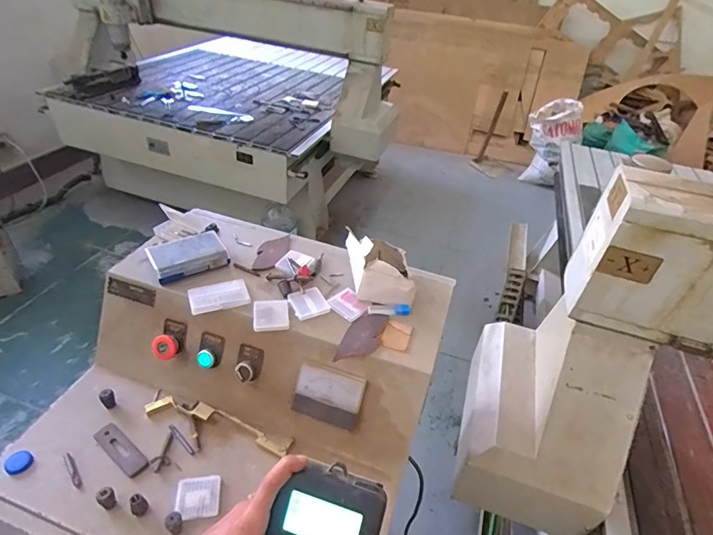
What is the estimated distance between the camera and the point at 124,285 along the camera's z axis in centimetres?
72.5

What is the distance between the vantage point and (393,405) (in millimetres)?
621

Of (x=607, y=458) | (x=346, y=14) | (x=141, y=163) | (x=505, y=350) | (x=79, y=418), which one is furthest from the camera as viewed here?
(x=141, y=163)

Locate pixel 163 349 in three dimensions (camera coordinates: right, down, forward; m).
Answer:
(-0.304, 0.129, 0.678)

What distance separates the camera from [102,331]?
2.398ft

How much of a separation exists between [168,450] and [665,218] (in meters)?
0.806

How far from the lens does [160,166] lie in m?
2.278

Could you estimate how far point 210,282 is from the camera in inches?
28.21

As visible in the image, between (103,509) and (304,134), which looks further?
(304,134)

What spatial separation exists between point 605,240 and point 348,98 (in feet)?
5.915

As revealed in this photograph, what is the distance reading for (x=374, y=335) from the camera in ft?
2.108

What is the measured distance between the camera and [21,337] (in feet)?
6.498

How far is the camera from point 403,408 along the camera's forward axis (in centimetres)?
61.8

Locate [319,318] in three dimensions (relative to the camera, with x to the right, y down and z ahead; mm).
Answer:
(-57, 79, 667)

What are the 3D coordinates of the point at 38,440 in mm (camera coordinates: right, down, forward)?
(-462, 252, 625)

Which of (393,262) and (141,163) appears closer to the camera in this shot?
(393,262)

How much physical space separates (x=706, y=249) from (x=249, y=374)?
2.323 feet

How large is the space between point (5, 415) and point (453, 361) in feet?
6.165

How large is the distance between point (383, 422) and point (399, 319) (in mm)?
155

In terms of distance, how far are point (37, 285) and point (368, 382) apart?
2434mm

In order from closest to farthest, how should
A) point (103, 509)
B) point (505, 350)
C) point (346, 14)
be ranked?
point (103, 509) < point (505, 350) < point (346, 14)

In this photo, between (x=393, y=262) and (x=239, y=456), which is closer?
(x=239, y=456)

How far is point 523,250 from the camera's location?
2.371 meters
